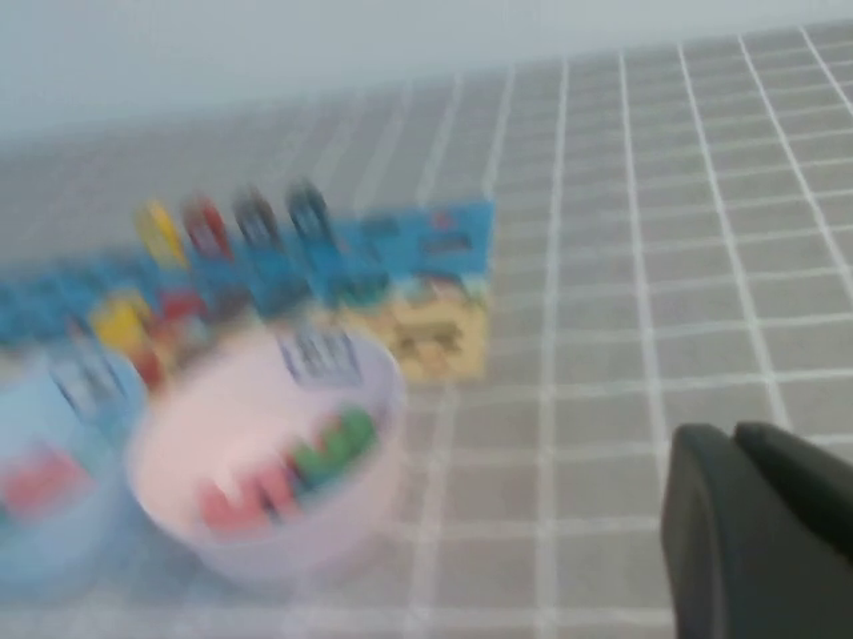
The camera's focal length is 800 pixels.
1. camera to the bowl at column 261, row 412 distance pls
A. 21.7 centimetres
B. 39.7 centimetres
B
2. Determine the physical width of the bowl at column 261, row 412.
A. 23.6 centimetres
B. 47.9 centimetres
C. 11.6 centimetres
C
